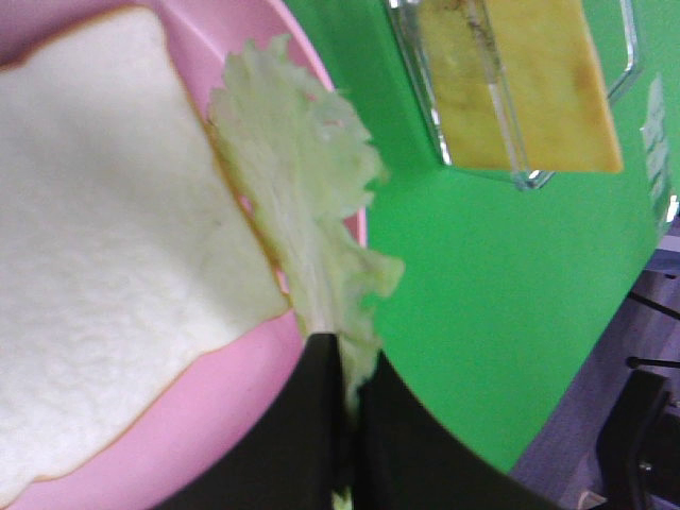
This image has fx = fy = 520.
The distance from the camera to point column 651, row 163 is 45.8 cm.
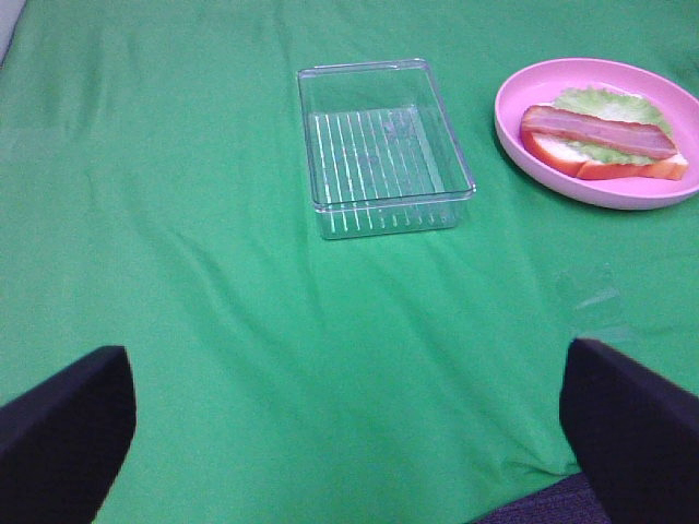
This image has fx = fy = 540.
The distance from the camera to point column 544, row 262 is 44.9 cm.
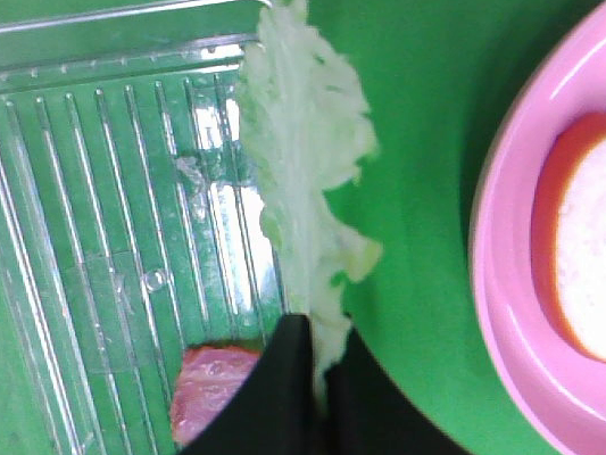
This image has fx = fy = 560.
The distance from the camera to point column 565, row 91 is 19.7 cm.
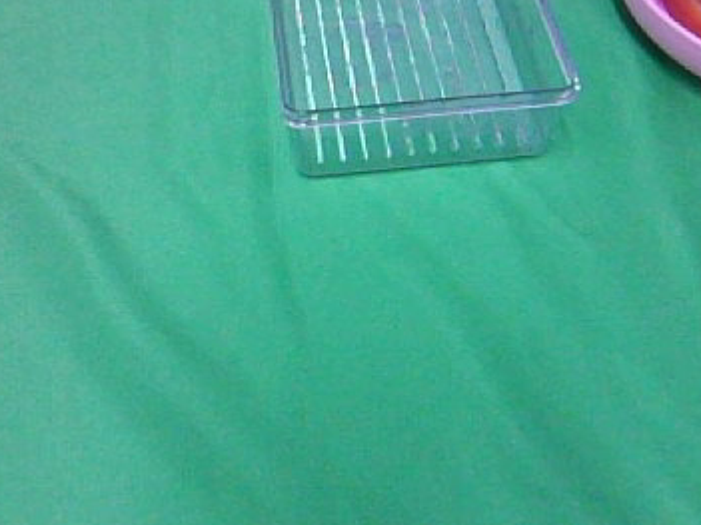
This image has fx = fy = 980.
The distance from the camera to point column 462, row 428 is 39.1 cm.
